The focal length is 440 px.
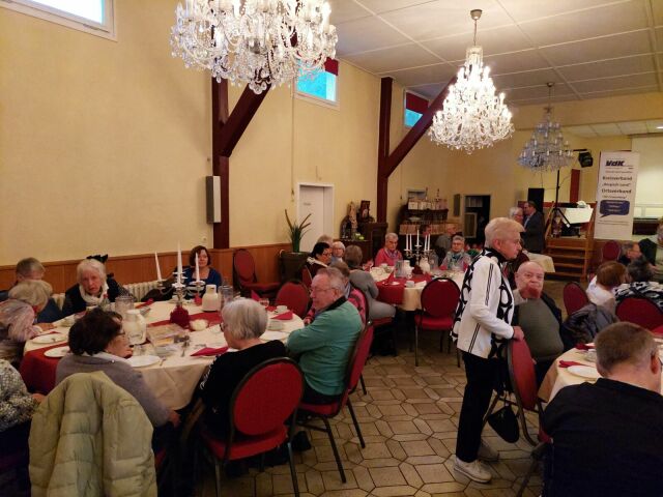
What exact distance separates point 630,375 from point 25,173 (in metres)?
4.91

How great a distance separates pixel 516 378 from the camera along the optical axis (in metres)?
2.46

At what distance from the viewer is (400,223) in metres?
9.96

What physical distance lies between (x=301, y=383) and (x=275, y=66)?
240 centimetres

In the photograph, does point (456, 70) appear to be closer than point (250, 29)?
No

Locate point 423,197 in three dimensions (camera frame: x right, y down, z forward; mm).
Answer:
(2225, -1244, 10734)

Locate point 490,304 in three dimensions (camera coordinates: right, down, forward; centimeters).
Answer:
(92, 33, 255)

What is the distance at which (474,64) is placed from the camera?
213 inches

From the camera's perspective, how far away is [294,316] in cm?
348

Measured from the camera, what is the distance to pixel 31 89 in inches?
165

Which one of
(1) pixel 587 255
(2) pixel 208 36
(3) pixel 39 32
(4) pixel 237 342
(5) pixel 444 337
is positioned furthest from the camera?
(1) pixel 587 255

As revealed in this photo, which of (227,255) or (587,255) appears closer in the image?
(227,255)

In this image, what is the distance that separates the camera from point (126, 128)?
5004 millimetres

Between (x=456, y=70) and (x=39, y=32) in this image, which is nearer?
(x=39, y=32)

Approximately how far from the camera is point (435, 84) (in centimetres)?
943

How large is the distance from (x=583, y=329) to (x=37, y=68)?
5.25 metres

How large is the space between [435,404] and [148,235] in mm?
3772

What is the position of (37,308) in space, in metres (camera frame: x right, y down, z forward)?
(-1.98, 0.40, 2.99)

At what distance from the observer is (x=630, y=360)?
1.55 meters

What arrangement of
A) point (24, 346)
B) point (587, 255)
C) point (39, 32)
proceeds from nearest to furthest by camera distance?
point (24, 346) → point (39, 32) → point (587, 255)

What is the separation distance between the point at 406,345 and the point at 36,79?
481 centimetres

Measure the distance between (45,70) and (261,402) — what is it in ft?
13.4

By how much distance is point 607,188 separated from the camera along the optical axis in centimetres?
721
